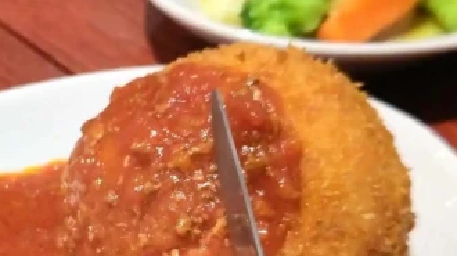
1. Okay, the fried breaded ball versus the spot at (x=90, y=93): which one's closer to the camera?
The fried breaded ball.
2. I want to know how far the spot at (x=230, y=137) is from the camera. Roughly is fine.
34 centimeters.
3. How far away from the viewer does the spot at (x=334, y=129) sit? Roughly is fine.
36 centimeters.
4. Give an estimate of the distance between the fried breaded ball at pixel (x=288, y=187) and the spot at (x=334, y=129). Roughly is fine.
2 centimeters.
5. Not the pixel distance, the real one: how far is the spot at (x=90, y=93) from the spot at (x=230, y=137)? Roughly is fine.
11 centimeters.
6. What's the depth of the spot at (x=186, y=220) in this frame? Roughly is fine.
36 centimeters.
